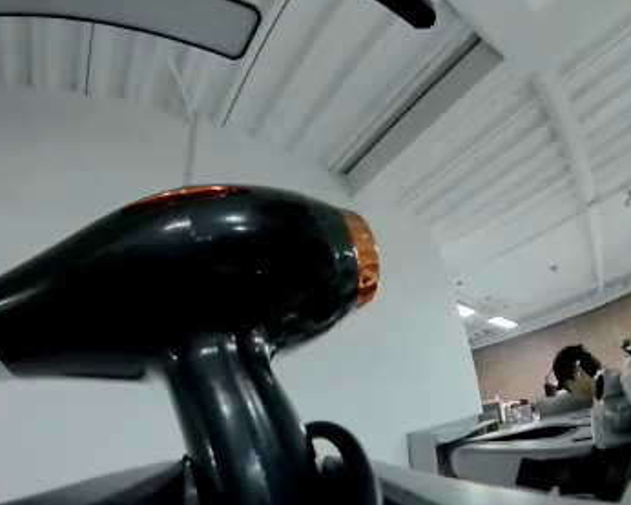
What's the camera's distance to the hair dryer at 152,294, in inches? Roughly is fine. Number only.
3

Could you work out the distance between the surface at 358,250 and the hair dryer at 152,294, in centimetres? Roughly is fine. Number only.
9

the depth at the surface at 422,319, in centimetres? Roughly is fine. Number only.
158

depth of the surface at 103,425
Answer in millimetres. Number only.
452

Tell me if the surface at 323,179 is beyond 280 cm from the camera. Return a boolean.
False

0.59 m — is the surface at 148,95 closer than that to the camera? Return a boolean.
False

